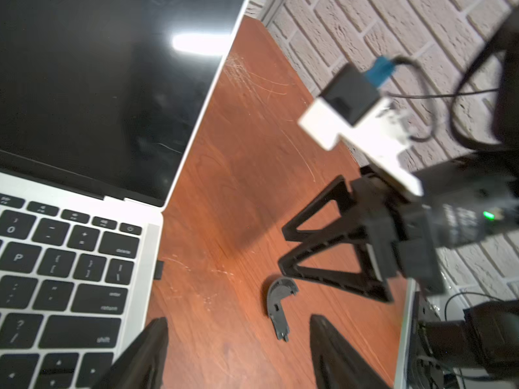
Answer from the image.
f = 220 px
1. to reach the laptop the gripper should move how much each direction in its frame
Left 106 millimetres, up 84 millimetres, forward 89 millimetres.
2. how far is the keyboard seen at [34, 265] in front of gripper along the direction its pointing
About 42 millimetres.
3. Determine whether the keyboard is positioned to the right of the gripper in the frame.
No.
